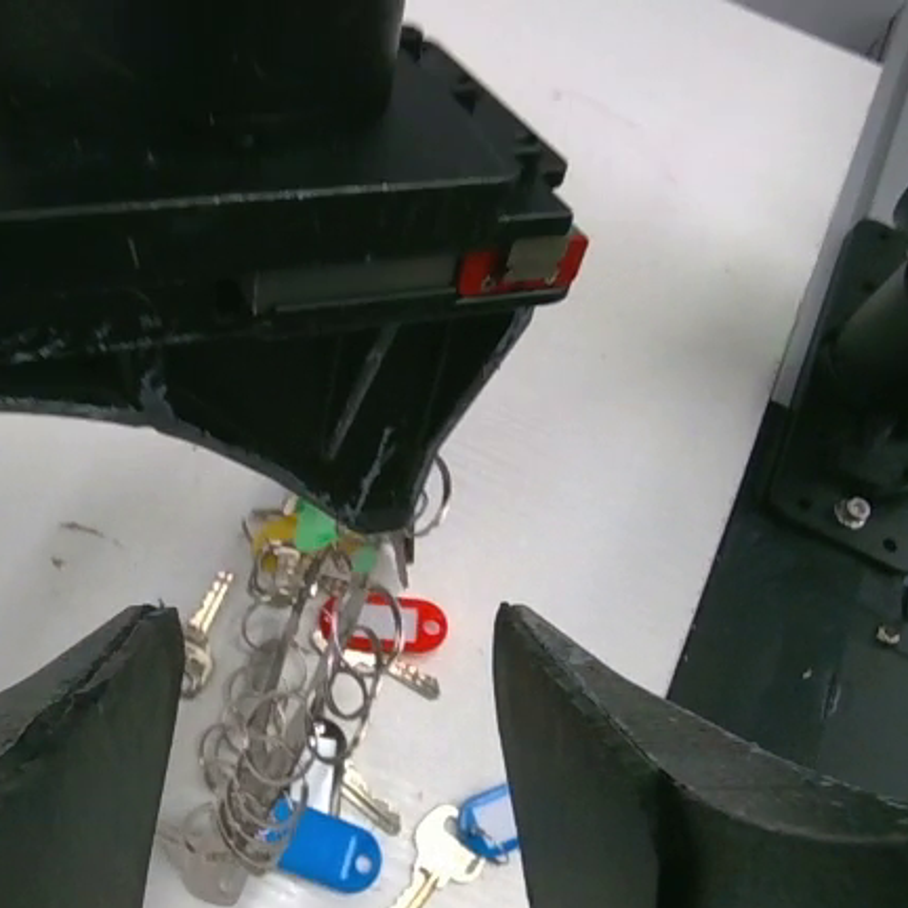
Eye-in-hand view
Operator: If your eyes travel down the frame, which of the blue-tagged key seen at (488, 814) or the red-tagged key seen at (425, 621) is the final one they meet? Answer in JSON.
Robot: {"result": "the blue-tagged key"}
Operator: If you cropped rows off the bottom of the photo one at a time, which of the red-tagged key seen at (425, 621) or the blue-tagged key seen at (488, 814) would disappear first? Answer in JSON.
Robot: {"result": "the blue-tagged key"}
